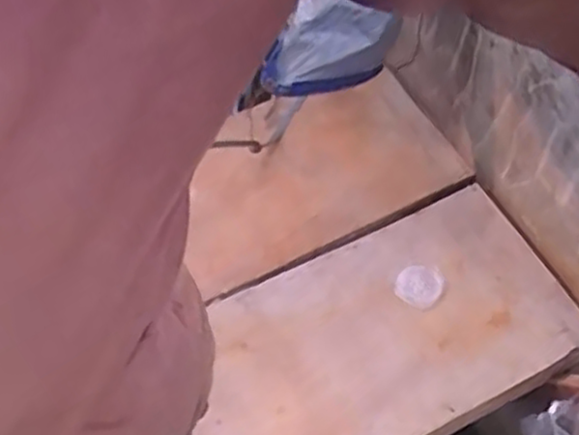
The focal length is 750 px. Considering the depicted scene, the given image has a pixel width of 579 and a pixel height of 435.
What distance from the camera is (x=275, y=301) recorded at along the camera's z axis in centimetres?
132.3

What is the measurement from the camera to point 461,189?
144.6 cm

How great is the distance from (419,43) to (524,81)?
0.334m

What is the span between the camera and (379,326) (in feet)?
4.190

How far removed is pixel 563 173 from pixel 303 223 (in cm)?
47.2

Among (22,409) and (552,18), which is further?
(22,409)

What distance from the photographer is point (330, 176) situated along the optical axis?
142.6cm

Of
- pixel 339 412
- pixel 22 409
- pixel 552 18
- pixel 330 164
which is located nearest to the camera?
pixel 552 18

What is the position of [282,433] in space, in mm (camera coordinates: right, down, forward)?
(-11, 350, 1196)

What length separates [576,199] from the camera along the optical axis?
1.222 metres

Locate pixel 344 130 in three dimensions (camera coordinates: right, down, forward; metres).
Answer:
(0.108, -0.168, 1.459)

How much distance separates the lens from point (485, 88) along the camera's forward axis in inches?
53.11

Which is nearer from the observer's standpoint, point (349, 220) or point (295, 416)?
point (295, 416)

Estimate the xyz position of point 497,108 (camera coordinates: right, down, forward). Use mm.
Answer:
(375, -196, 1332)

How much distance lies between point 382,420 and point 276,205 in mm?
456

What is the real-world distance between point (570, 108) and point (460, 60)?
302mm

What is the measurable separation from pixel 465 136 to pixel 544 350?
17.58 inches

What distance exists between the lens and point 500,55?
1277 millimetres

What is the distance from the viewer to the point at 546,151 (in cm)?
123.7

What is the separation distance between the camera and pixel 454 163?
4.862 feet

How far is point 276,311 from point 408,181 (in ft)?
1.227

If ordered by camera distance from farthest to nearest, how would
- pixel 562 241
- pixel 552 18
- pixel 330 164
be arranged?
pixel 330 164
pixel 562 241
pixel 552 18

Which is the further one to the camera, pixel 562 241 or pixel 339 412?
pixel 562 241
